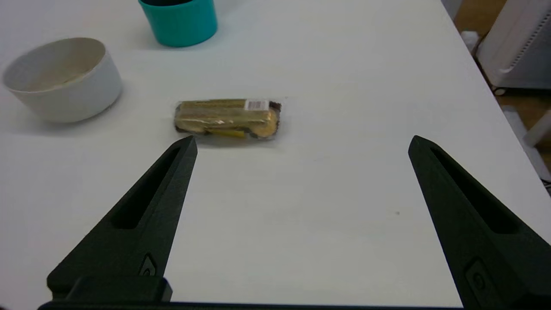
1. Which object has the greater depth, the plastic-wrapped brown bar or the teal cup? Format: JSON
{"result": "teal cup"}
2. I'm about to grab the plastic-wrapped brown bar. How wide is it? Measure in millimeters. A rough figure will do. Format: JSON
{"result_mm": 41}
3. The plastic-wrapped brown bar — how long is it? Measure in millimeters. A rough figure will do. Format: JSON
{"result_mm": 113}
